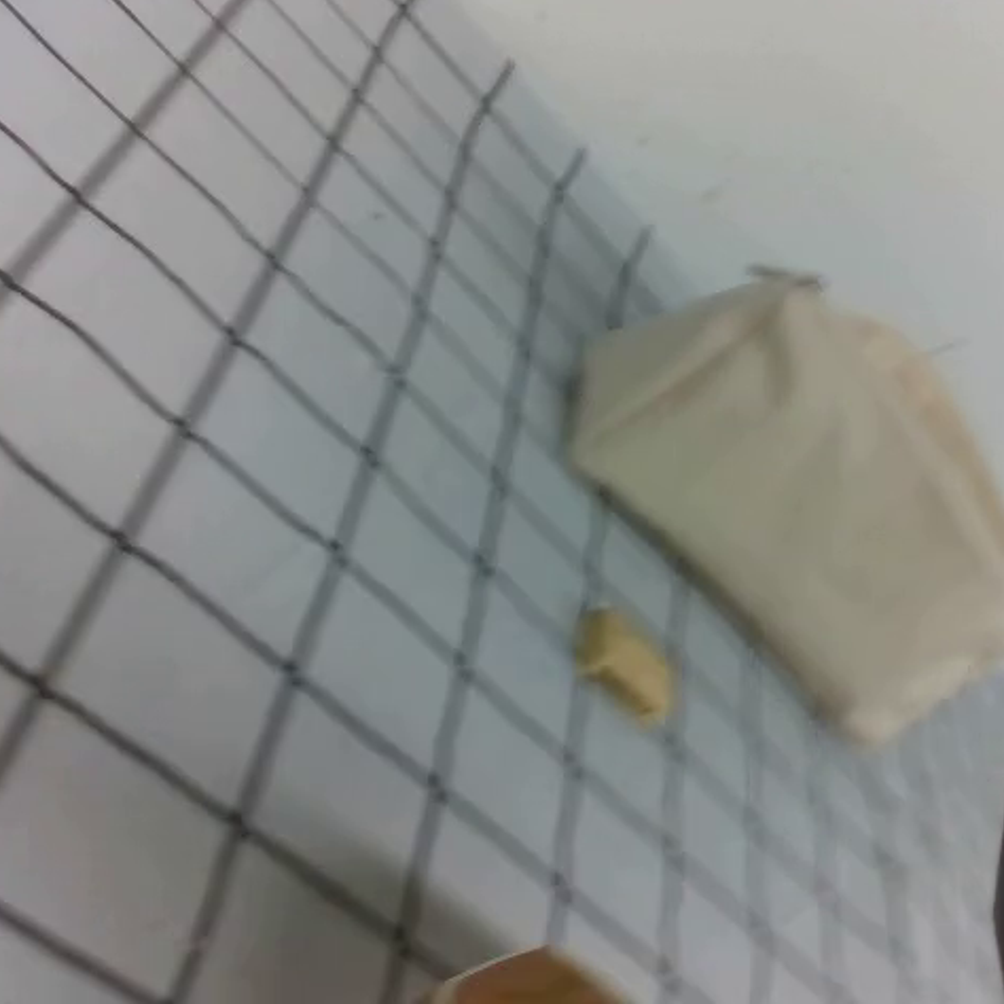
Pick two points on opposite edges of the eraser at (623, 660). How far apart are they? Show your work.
Physical size ≈ 4.1 cm
Opposite edges: (578, 625), (672, 698)
Size in the image = √((672 - 578)² + (698 - 625)²) = 119 px
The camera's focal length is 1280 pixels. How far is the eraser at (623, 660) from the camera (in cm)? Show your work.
Depth = focal length × physical size / size in the image = 1280 × 4.1 / 119 = 44.1 cm
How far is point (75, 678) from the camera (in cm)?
24.9
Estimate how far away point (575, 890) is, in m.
0.35
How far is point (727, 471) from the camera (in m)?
0.45
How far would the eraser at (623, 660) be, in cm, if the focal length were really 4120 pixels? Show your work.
Depth = focal length × physical size / size in the image = 4120 × 4.1 / 119 = 141.9 cm
